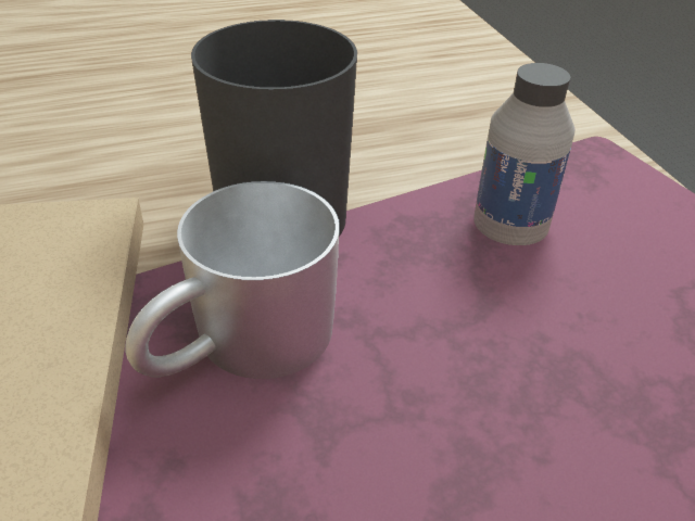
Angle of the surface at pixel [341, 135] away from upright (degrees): 2
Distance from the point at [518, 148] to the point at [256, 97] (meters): 0.15
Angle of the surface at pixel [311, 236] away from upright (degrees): 2
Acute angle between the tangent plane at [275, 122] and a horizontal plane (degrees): 88
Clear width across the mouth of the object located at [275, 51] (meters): 0.09
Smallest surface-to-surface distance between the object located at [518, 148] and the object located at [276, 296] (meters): 0.12
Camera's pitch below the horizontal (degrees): 40
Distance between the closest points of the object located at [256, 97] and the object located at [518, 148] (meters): 0.08
